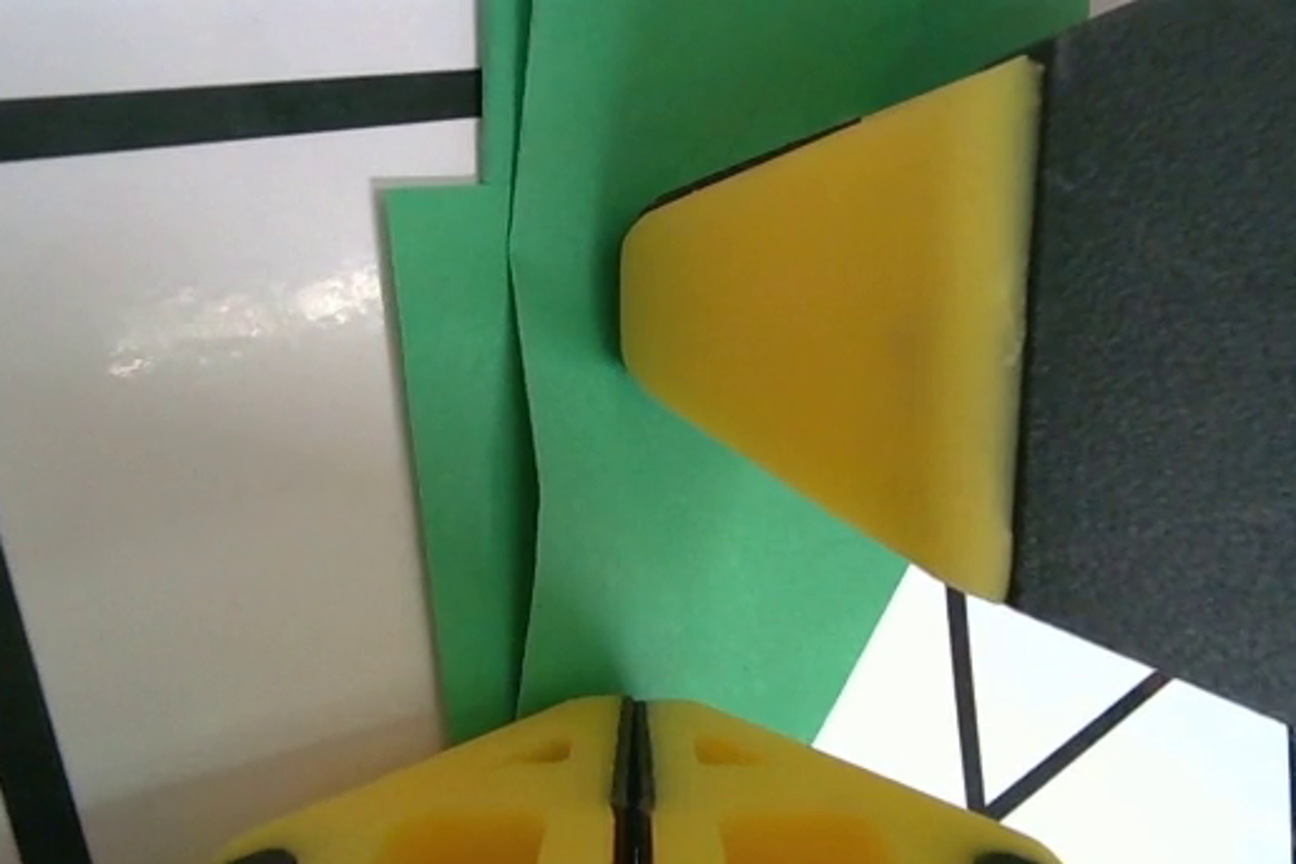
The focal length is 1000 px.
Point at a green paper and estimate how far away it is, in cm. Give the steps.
Pixel: (450, 232)
Edges: (415, 466), (528, 456)
Size in pixels = √((528 − 415)² + (466 − 456)²) = 113 px
Real size ≈ 1.0 cm
Distance = focal length × real size / size in pixels = 1000 × 1.0 / 113 = 8.8 cm
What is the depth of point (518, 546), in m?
0.088
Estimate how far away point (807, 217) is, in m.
0.071
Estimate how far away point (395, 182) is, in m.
0.080
